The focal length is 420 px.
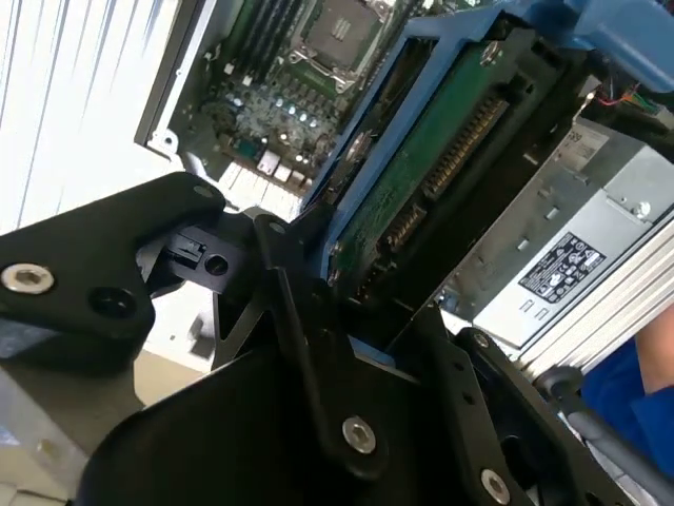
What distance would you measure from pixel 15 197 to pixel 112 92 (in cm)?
20.6

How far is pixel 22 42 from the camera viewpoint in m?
0.441

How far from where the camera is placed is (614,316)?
629 millimetres

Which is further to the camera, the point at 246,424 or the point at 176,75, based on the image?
the point at 176,75

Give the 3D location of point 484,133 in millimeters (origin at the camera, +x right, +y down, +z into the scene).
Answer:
(35, -28, 97)

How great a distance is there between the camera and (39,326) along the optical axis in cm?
6.0

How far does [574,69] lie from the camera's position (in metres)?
0.090

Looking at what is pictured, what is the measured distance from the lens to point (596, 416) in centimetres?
64.4

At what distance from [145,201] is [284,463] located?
65mm

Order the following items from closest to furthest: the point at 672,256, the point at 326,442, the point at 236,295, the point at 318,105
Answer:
the point at 326,442 < the point at 236,295 < the point at 318,105 < the point at 672,256

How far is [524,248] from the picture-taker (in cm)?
39.3

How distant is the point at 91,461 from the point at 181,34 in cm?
30.2

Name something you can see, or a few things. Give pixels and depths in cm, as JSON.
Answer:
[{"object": "blue sleeve", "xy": [637, 395], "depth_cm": 85.3}, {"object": "disk", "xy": [421, 179], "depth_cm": 10.5}]

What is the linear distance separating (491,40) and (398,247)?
56 millimetres

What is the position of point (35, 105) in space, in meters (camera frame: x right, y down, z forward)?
(-0.342, -0.166, 0.471)

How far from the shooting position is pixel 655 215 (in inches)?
14.03

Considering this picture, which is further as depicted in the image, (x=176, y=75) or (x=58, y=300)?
(x=176, y=75)

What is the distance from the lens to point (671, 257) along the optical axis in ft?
1.899
